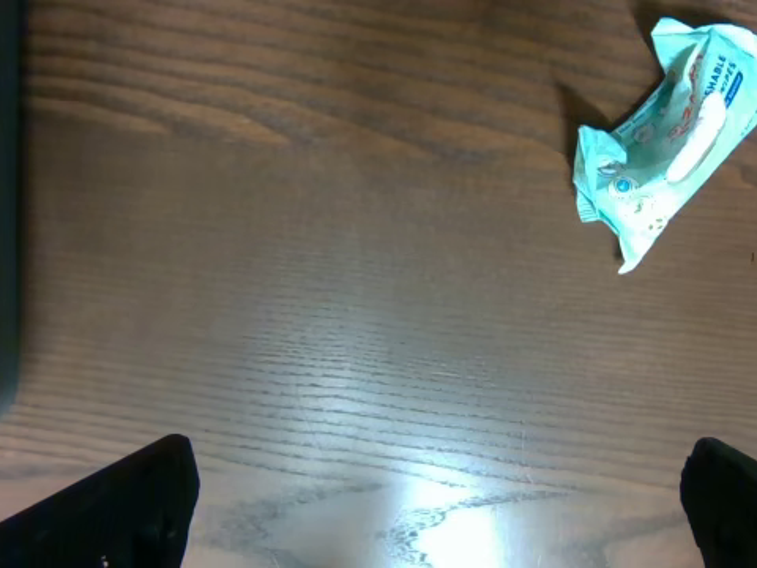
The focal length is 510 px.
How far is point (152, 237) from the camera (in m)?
0.268
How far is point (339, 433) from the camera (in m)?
0.286
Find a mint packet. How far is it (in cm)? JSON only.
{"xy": [644, 166], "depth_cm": 23.9}
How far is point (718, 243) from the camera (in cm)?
28.1
